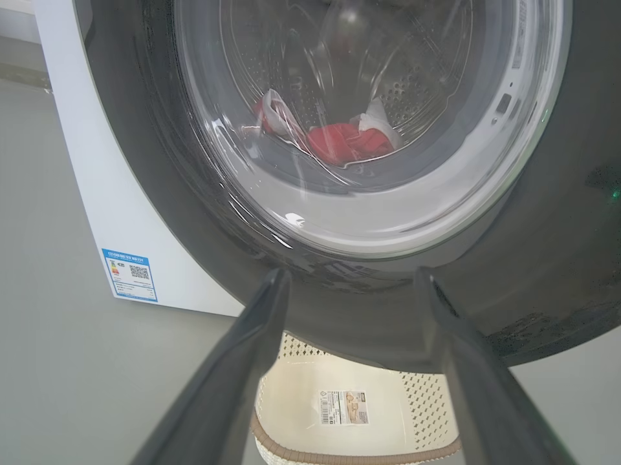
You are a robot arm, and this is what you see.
The depth of the spot at (370,117) is 0.443 metres.
The depth of the paper label at (342,406) is 0.519 metres.
The depth of the spot at (33,365) is 0.522 metres.
The depth of the spot at (2,289) is 0.611 metres.
The depth of the spot at (134,32) is 0.298 metres.
The depth of the spot at (98,376) is 0.521 metres.
The spot at (103,19) has a depth from the camera of 0.284 metres.
